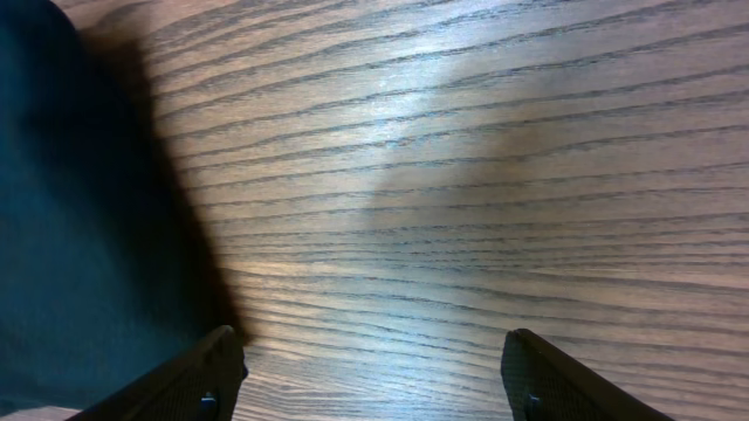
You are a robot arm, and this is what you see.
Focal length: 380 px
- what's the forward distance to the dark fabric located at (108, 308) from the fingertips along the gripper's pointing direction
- 0.068 meters along the approach axis.
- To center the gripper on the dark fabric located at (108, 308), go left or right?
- left
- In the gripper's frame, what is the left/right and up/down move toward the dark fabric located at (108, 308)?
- You'd move 0.123 meters left and 0.044 meters down.
